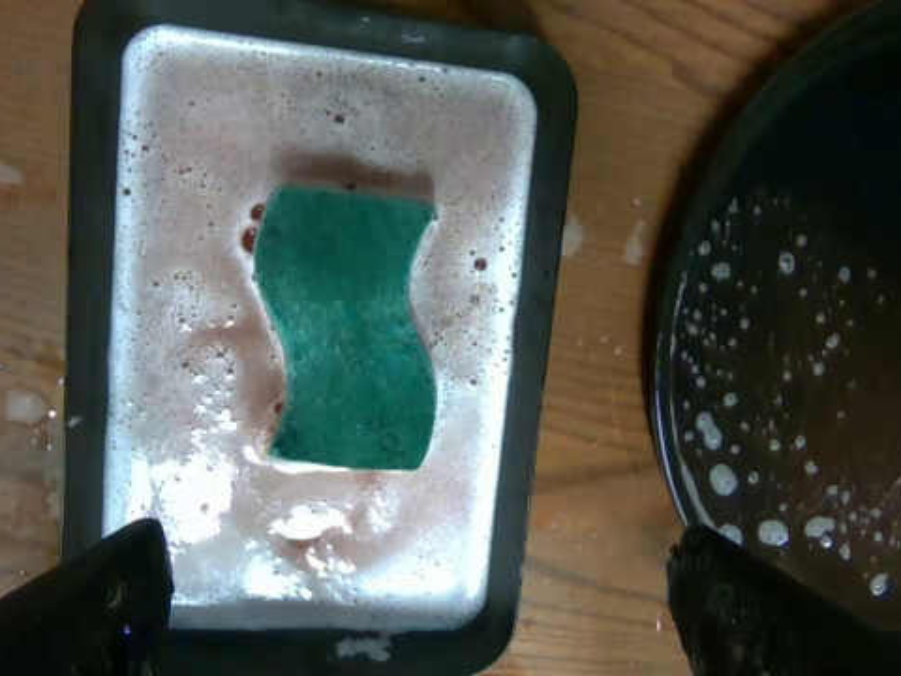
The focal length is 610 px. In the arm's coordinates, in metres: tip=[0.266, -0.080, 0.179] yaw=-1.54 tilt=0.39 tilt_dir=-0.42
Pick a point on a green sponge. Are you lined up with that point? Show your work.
Green sponge: pixel (338, 237)
Where the gripper would land: (351, 381)
Offset right in the image ≈ -0.005 m
Offset up in the image ≈ 0.057 m
Image right, in the arm's axes = (cos(yaw), sin(yaw)) = (cos(-1.54), sin(-1.54)) = (0.031, -1.000)
Image up, in the arm's axes = (-sin(yaw), cos(yaw)) = (1.000, 0.031)
Move = offset right × image right + offset up × image up = -0.005 × (0.031, -1.000) + 0.057 × (1.000, 0.031) = (0.057, 0.007) m
New position = tip + move = (0.266, -0.080) + (0.057, 0.007) = (0.323, -0.073) m
Length of the move = √(0.057² + 0.007²) = 0.057 m
Lined up (within 0.02 m)? 0.057 ≥ 0.02, so no
